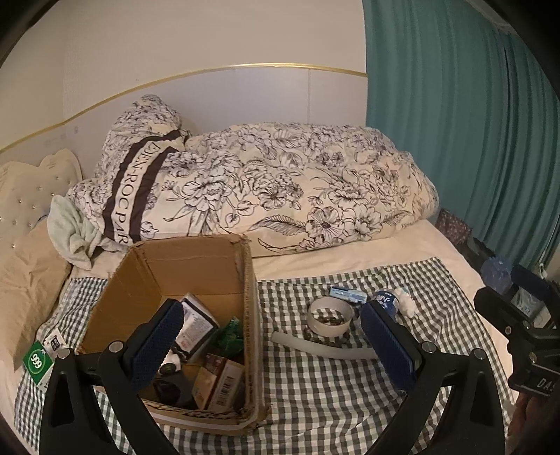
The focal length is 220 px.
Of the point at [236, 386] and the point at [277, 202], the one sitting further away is the point at [277, 202].
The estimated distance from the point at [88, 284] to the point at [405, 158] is 43.6 inches.
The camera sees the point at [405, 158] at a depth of 25.3 inches.
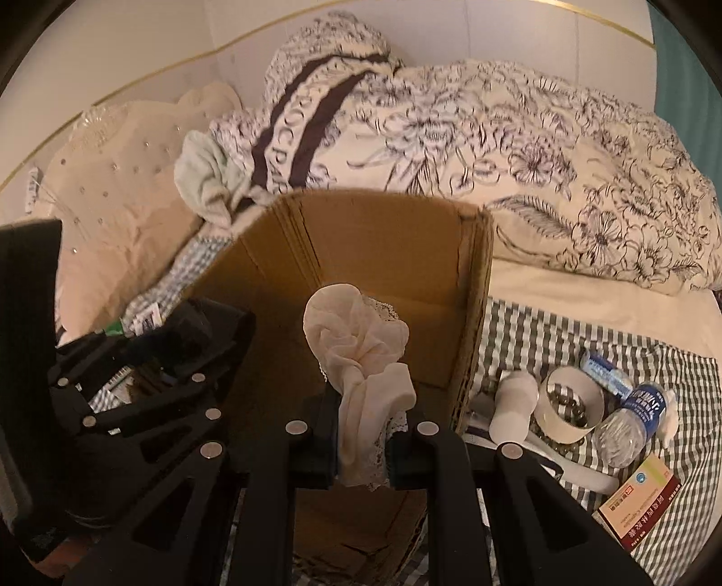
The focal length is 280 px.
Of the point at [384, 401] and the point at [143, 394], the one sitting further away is the point at [143, 394].
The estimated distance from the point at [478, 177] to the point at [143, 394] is 17.1 inches.
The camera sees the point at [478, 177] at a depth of 12.5 inches.
